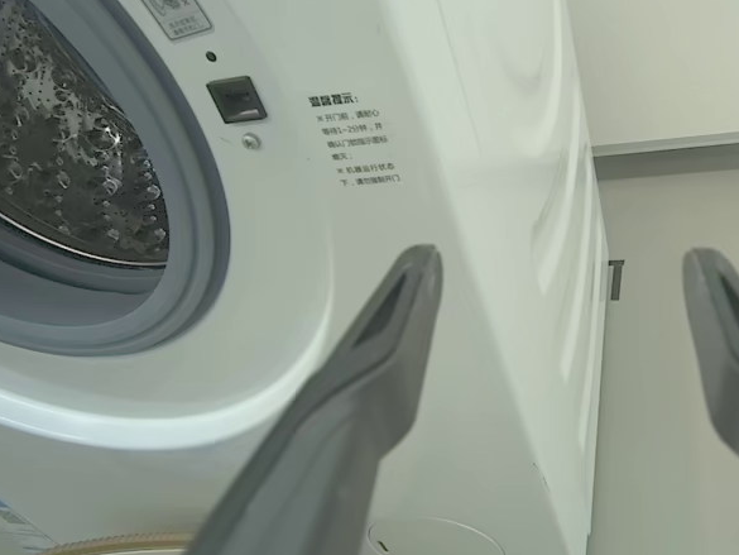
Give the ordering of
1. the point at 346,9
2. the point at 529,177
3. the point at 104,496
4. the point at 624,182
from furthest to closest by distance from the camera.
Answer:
1. the point at 624,182
2. the point at 104,496
3. the point at 529,177
4. the point at 346,9

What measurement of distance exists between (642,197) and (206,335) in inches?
26.42

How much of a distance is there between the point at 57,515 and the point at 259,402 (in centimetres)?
28.7

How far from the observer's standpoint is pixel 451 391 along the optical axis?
0.36 meters

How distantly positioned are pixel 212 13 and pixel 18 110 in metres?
0.46

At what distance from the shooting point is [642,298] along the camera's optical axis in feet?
2.31

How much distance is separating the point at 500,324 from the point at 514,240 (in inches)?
2.21

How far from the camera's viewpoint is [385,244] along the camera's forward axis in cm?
29.7

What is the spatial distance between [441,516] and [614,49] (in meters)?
0.60

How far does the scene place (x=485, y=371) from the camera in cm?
33.8

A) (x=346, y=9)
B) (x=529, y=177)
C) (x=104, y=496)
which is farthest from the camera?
(x=104, y=496)

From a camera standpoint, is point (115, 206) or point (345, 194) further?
point (115, 206)

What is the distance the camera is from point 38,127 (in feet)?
2.16

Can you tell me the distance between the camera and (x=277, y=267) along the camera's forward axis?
0.35 metres

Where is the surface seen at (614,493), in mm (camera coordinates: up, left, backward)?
(-194, -213, -544)

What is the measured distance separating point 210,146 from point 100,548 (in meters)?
0.36

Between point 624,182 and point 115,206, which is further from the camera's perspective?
point 624,182

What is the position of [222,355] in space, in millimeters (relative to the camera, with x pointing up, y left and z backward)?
(-46, 86, -425)

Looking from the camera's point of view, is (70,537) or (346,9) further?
(70,537)

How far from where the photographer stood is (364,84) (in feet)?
0.80

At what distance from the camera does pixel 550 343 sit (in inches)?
16.52

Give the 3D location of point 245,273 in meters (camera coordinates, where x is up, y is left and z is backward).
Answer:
(0.003, 0.065, -0.367)

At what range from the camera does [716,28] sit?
684 millimetres
